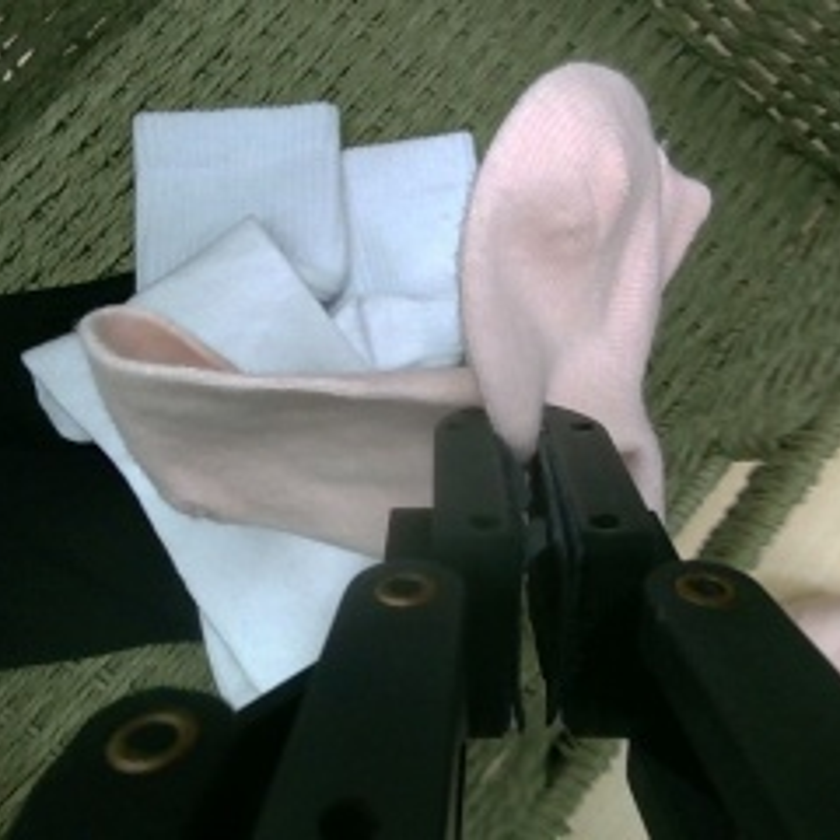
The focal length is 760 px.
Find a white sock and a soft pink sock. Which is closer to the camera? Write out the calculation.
White sock: at (236, 166), depth ≈ 25.7 cm
Soft pink sock: at (586, 215), depth ≈ 11.8 cm
Comparison: 11.8 < 25.7
Answer: soft pink sock
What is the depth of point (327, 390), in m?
0.123
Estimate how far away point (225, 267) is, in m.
0.236
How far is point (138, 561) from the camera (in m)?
0.235
